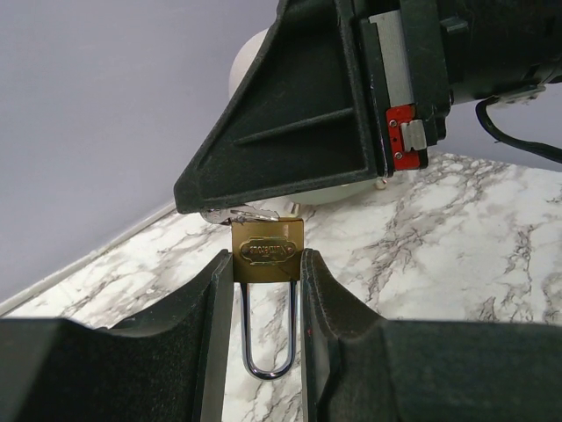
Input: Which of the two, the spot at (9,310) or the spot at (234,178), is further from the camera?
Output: the spot at (9,310)
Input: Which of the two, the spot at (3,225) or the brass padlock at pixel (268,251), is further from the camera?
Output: the spot at (3,225)
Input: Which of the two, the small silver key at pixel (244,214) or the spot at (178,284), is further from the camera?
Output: the spot at (178,284)
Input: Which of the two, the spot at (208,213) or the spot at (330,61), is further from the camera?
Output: the spot at (208,213)
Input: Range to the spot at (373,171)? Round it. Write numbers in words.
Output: twelve centimetres
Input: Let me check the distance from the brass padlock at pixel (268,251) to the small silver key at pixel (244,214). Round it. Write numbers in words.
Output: two centimetres
